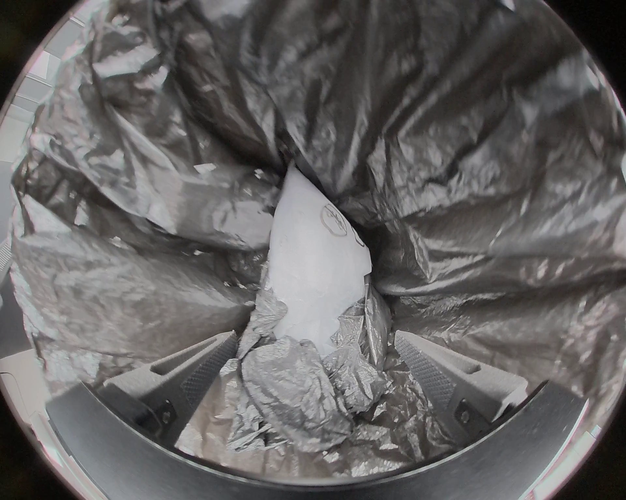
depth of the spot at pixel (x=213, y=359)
0.063 meters.

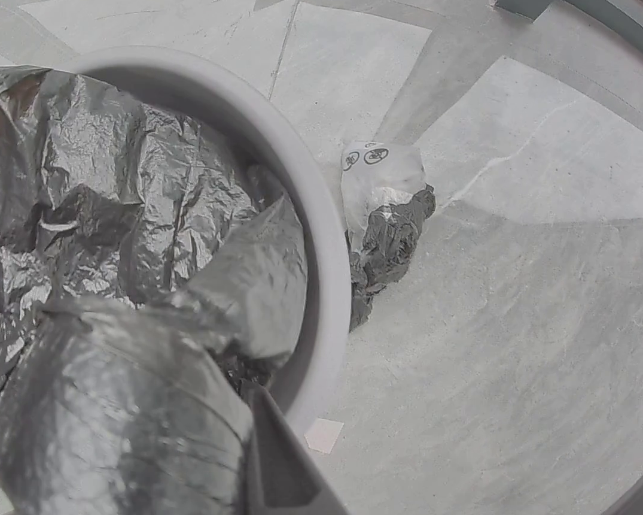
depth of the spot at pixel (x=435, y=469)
0.387 meters.

